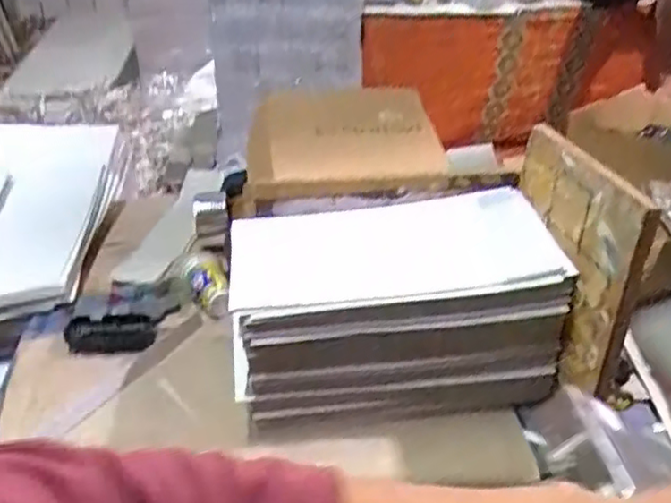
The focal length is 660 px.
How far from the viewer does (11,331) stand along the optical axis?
97.0 cm

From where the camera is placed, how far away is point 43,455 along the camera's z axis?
290 mm

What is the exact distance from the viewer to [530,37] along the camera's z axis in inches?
95.98

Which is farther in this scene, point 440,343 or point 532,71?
point 532,71

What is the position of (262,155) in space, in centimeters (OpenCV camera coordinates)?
(-11.3, -14.9, 102.8)

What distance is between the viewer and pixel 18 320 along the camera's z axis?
3.140ft

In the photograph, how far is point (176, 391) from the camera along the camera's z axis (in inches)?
34.02

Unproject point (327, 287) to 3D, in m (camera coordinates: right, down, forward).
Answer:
(-0.012, 0.050, 0.910)

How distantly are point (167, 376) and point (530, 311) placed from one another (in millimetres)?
473

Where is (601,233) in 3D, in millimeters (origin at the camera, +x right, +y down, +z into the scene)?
(275, -19, 686)

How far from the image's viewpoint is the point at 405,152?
105.8 cm

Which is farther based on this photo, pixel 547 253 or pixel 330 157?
pixel 330 157

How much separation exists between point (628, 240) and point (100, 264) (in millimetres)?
893

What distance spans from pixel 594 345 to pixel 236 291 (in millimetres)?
452

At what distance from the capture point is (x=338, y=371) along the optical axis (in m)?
0.735

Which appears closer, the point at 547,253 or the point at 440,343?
the point at 440,343

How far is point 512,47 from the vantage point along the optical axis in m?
2.478

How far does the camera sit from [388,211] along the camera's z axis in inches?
34.14

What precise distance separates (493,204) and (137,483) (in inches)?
25.70

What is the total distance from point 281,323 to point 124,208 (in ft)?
2.006

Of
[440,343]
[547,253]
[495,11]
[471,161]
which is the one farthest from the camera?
[495,11]

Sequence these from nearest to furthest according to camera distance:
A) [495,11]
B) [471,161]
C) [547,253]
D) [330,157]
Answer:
[547,253] < [330,157] < [471,161] < [495,11]

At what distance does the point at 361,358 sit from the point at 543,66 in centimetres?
216.8
